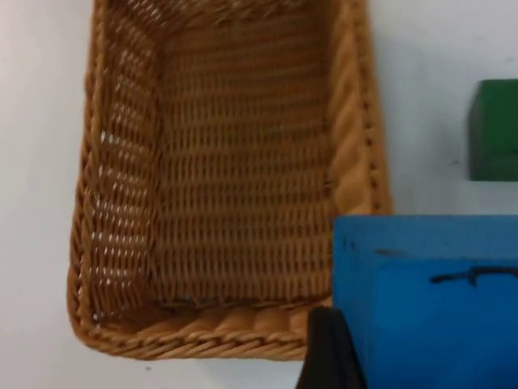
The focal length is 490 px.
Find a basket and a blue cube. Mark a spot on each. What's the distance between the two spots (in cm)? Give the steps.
Basket: pixel (232, 135), depth ≈ 37.1 cm
Blue cube: pixel (425, 285), depth ≈ 8.0 cm
Gap across the image ≈ 8.1 cm
Depth gap = 37.1 - 8.0 = 29.1 cm
Total distance = √(gap across the image² + depth gap²) = √(8.1² + 29.1²) = 30.2 cm
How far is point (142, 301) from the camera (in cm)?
33.7
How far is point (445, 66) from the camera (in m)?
0.365
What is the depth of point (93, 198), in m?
0.318
